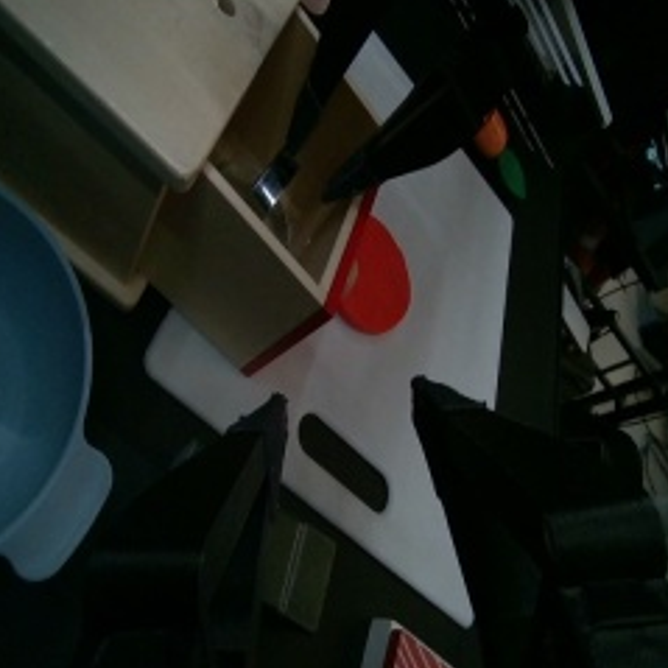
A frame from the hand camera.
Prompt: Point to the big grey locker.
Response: I don't see the big grey locker anywhere in the frame.

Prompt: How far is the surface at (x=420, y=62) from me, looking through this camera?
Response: Approx. 47.6 cm.

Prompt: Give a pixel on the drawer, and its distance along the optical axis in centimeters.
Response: (x=264, y=255), 19.4 cm

